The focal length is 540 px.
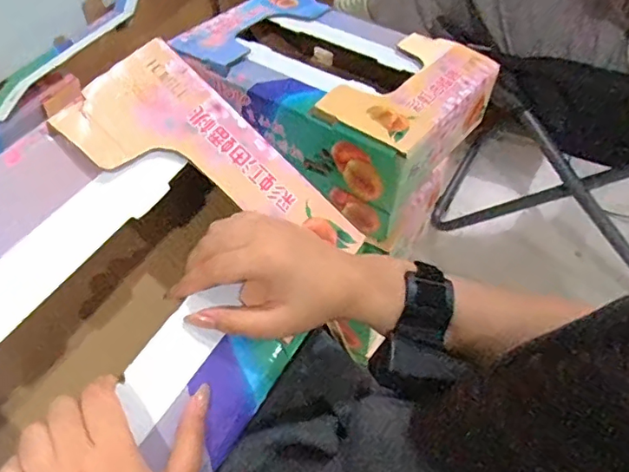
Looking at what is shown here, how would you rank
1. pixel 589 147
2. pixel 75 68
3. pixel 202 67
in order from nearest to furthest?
pixel 202 67, pixel 589 147, pixel 75 68

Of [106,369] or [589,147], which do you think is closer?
[106,369]

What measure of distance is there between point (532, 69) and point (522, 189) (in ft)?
2.222

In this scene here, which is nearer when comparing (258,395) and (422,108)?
(258,395)

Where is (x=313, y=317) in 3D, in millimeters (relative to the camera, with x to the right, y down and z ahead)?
(-2, 58, 380)

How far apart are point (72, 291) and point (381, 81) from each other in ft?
1.769

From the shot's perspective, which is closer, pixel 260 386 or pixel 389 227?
pixel 260 386

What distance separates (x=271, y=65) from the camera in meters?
0.740

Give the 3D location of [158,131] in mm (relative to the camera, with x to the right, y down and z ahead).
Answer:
(-122, -81, 404)

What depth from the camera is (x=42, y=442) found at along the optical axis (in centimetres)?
30.2

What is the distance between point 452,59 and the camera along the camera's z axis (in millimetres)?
724

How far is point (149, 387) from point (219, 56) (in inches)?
19.18

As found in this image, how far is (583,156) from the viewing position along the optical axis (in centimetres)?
109.2

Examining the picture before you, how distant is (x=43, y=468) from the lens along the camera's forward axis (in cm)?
29.4

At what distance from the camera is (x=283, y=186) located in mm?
452

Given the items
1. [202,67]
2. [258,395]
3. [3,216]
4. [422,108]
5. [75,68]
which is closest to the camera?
[3,216]

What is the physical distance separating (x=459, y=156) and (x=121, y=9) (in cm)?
102.1

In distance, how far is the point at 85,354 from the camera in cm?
41.5

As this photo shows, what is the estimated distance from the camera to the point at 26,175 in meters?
0.350

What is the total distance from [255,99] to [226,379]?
1.391 feet

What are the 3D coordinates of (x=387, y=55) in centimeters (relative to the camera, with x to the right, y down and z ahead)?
(9.8, -24.7, 74.0)

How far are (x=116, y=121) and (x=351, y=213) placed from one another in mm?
418

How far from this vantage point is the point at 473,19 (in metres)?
1.046
